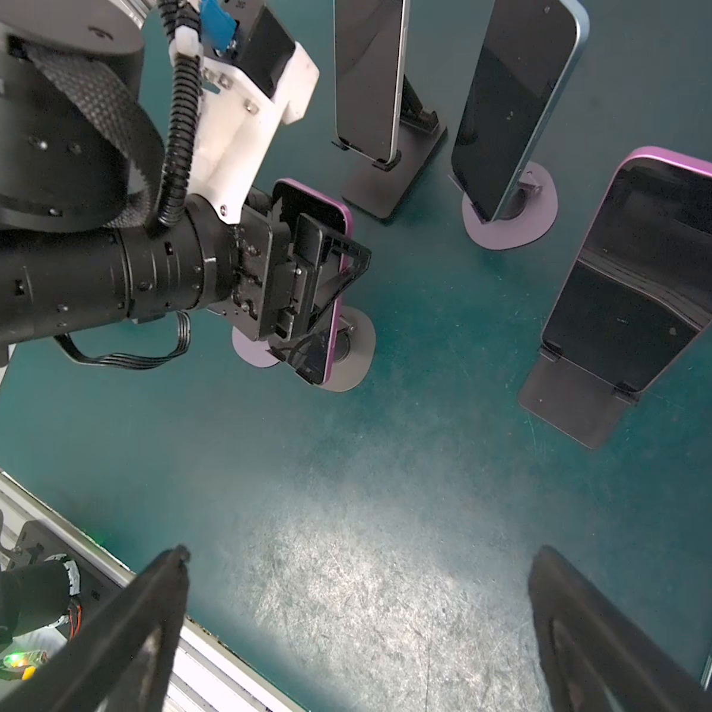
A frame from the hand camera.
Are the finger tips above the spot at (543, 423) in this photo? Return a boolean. False
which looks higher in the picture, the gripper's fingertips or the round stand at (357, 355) The round stand at (357, 355)
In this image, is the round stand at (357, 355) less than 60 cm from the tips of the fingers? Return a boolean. True
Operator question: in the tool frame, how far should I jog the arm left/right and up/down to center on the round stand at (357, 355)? Right by 0.5 cm, down by 10.2 cm
